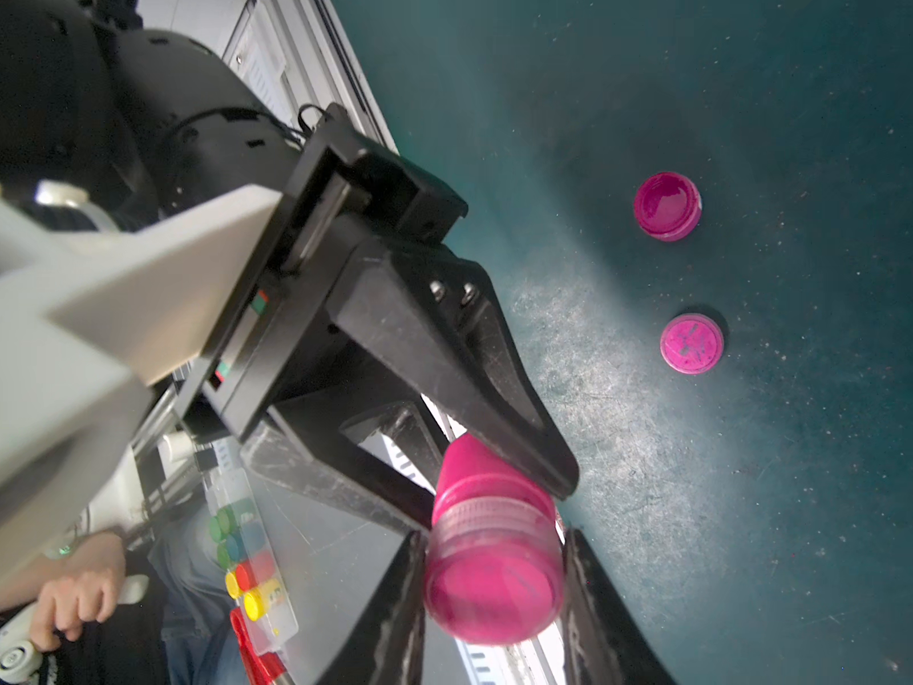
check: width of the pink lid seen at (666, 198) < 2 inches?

Yes.

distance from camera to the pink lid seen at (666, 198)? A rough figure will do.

8 inches or so.

